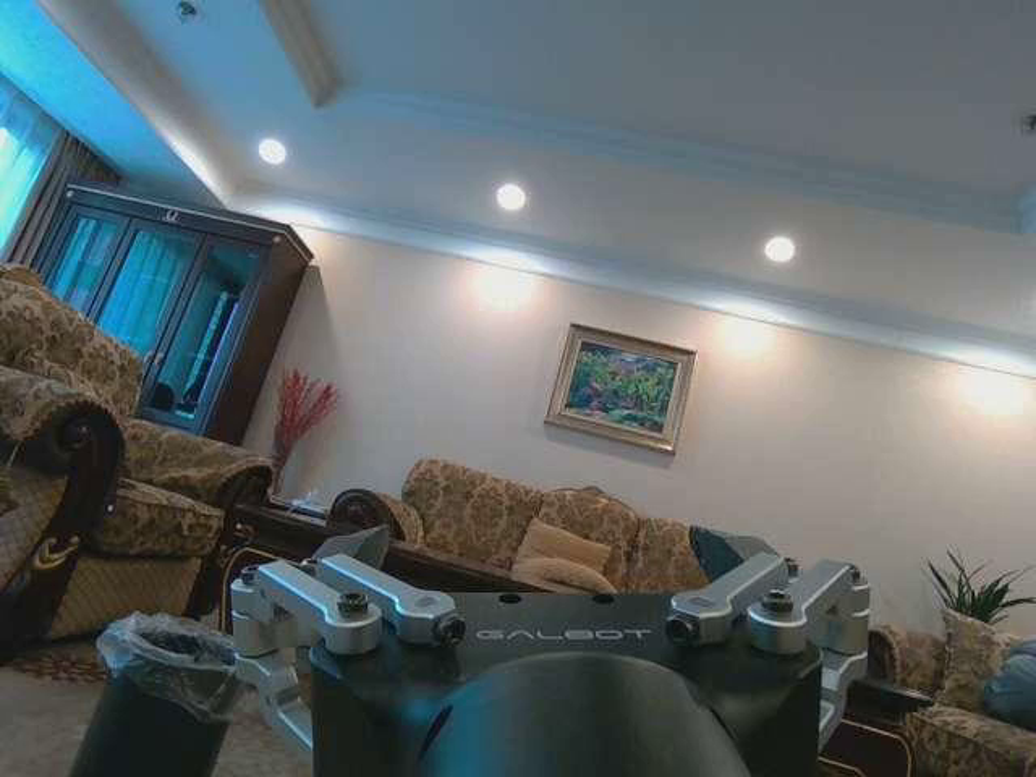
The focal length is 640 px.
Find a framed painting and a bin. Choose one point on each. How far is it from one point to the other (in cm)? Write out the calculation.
Framed painting: pixel (619, 387), depth ≈ 387.8 cm
Bin: pixel (159, 698), depth ≈ 101.8 cm
Difference in the image plane ≈ 134.0 cm
Depth difference = 387.8 - 101.8 = 286.0 cm
Total distance = √(difference in the image plane² + depth difference²) = √(134.0² + 286.0²) = 315.8 cm
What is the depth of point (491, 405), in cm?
390.7
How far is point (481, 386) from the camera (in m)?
3.94
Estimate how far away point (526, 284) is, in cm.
411.5
